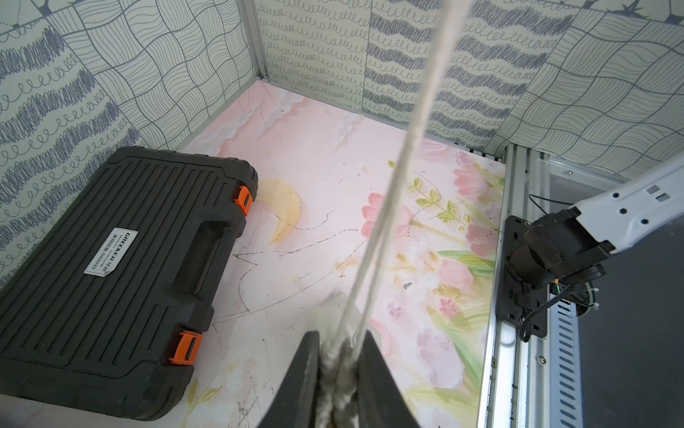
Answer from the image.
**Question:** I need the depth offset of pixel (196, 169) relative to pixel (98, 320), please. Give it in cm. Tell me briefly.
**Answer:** The range offset of pixel (196, 169) beyond pixel (98, 320) is 12.9 centimeters.

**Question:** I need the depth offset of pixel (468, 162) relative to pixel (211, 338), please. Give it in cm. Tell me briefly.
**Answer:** The range offset of pixel (468, 162) beyond pixel (211, 338) is 19.6 centimeters.

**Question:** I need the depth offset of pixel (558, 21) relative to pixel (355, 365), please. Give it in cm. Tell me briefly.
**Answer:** The range offset of pixel (558, 21) beyond pixel (355, 365) is 33.1 centimeters.

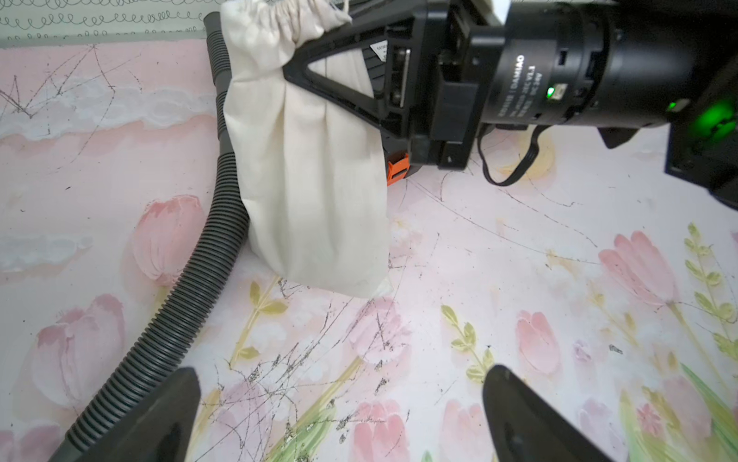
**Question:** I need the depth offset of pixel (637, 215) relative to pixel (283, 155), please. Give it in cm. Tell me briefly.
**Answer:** The range offset of pixel (637, 215) beyond pixel (283, 155) is 31.9 centimeters.

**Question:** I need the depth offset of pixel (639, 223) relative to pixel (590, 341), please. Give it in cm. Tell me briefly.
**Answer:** The range offset of pixel (639, 223) beyond pixel (590, 341) is 9.1 centimeters.

